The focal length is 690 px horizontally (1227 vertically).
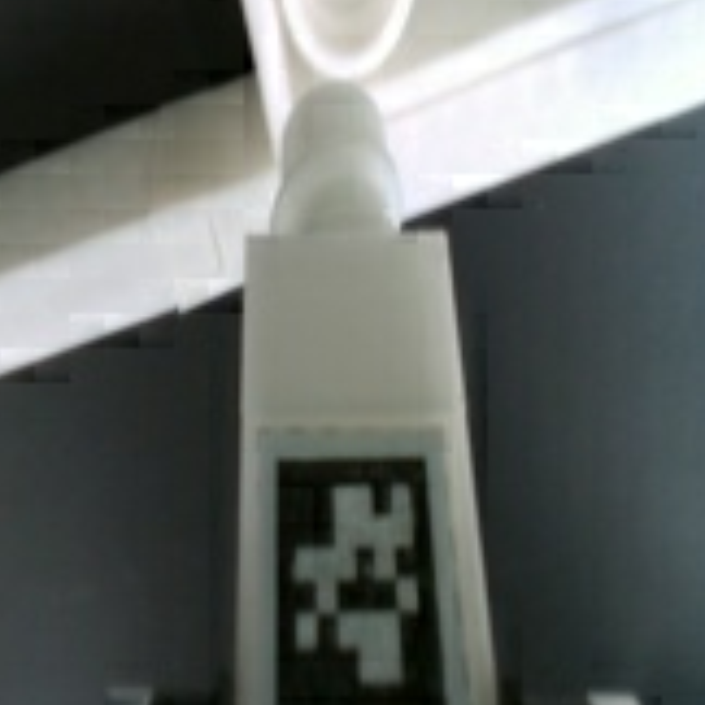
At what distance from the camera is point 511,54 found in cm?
18.1

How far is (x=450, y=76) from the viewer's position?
7.18 inches

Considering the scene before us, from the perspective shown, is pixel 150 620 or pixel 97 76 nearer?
pixel 97 76

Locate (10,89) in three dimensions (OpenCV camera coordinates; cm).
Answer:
(-10.3, -4.5, 20.5)

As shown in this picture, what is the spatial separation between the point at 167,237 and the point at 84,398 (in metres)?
0.088

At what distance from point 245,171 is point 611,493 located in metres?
0.201

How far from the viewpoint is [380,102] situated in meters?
0.184

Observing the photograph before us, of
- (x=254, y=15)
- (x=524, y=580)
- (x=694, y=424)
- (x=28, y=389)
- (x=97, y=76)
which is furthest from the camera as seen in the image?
(x=524, y=580)

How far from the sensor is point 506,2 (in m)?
0.183

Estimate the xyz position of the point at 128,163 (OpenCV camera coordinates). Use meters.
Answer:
(-0.067, -0.032, 0.204)

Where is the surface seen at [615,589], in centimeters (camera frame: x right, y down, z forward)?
(13.0, 6.6, 34.8)

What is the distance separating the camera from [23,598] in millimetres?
309

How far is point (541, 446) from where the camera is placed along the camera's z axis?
296mm

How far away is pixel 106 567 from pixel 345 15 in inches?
7.68

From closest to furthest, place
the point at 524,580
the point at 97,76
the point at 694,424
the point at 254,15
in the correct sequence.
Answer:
the point at 254,15
the point at 97,76
the point at 694,424
the point at 524,580

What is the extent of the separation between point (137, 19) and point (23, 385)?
0.339 ft

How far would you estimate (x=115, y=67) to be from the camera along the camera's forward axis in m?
0.205

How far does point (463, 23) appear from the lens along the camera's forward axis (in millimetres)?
183

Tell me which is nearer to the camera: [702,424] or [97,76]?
[97,76]

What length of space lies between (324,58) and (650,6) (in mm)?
83

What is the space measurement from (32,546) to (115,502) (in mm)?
41

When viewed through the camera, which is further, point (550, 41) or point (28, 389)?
point (28, 389)

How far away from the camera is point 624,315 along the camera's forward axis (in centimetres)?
26.9
